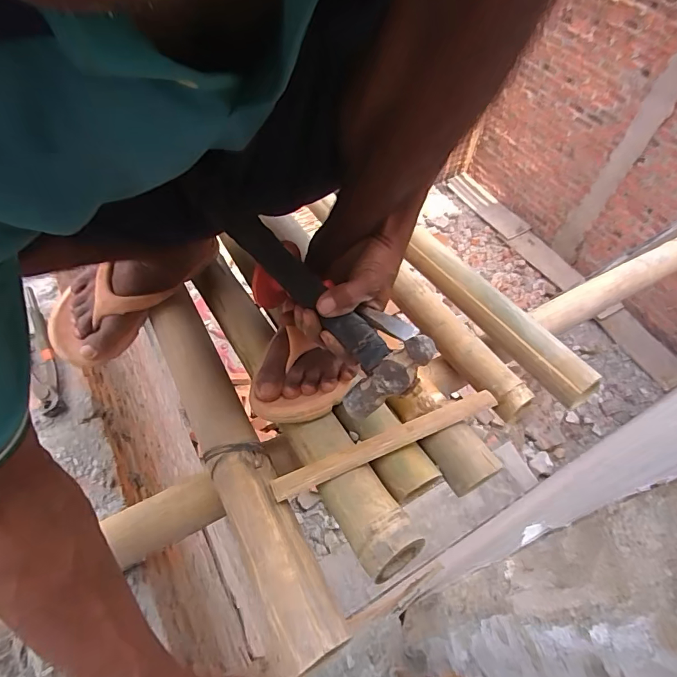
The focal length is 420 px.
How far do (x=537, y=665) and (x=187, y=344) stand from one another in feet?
1.480

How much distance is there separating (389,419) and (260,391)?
14.8 cm

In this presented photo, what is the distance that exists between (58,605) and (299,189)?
1.355ft

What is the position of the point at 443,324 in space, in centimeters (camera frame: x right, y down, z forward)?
(14.5, -1.9, 58.1)

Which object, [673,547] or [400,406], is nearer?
[673,547]

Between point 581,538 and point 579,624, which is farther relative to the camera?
point 581,538

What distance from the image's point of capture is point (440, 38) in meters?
0.231

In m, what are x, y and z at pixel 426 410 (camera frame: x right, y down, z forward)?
(0.098, 0.080, 0.473)

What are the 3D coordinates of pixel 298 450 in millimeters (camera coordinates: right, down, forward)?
(-43, 123, 462)

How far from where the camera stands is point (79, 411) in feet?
1.866

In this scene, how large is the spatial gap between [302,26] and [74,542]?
0.379m

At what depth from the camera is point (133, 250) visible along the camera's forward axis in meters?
0.477

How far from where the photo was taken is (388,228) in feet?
1.423

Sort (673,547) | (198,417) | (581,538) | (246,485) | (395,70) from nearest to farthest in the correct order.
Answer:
(673,547), (581,538), (395,70), (246,485), (198,417)

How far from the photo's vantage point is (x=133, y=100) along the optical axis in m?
0.233

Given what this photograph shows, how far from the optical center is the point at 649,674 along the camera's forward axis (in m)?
0.157

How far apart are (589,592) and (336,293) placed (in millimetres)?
277

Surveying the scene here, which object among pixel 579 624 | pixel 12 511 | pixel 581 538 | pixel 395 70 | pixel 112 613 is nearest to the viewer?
pixel 579 624

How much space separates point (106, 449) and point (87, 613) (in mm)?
259

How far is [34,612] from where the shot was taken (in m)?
0.304

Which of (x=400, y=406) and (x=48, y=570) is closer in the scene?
(x=48, y=570)

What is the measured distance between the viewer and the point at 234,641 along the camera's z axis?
90.9 centimetres

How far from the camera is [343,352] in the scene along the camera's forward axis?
412mm
